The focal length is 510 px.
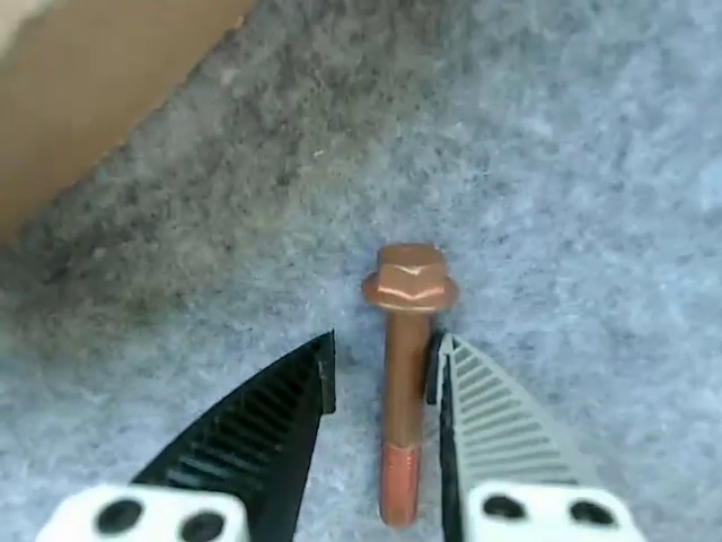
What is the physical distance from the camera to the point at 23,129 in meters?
0.067

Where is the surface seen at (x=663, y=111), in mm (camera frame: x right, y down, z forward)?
(59, -31, 99)

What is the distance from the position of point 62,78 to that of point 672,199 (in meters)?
0.109

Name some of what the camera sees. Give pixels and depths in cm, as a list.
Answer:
- copper bolt (408,281): 10.2 cm
- grey table (588,171): 10.3 cm

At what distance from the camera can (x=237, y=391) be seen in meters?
0.101

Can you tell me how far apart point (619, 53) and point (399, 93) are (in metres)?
0.042

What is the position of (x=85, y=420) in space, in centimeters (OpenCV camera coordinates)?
(-6.9, 3.7, 12.8)

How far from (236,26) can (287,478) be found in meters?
0.084

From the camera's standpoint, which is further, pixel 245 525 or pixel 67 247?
pixel 67 247

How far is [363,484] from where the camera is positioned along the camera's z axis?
13.2 cm

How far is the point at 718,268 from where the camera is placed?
10.8cm

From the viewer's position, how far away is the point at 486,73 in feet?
0.323

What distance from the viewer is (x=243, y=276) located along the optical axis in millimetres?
114

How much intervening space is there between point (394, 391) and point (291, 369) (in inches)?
0.99

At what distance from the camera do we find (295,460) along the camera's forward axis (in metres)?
0.094

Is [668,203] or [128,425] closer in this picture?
[668,203]

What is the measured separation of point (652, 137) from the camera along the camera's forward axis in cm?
10.1

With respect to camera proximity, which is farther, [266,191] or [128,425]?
[128,425]
